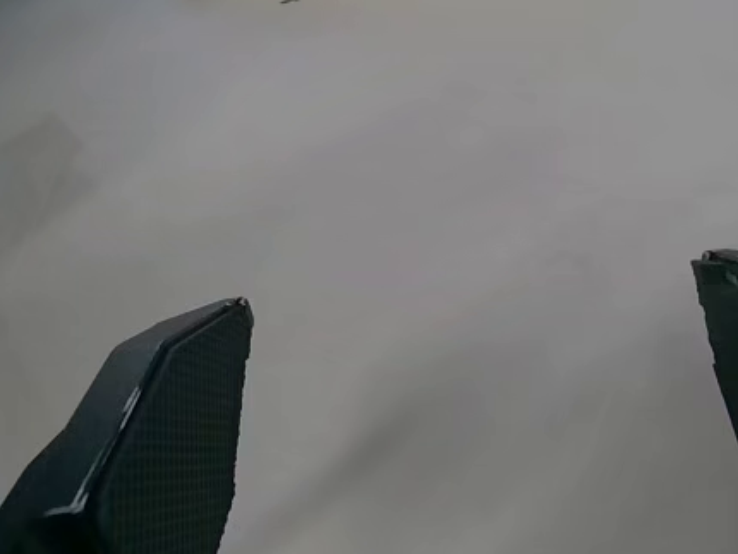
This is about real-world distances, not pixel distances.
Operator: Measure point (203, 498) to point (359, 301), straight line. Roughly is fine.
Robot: 4in.
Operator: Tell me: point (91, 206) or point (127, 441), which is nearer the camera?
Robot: Point (127, 441).
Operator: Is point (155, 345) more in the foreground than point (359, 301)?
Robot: Yes.
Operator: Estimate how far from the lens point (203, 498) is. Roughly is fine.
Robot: 3in.
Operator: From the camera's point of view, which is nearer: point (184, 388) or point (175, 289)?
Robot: Point (184, 388).
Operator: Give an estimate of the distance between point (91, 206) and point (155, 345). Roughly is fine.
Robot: 6in.
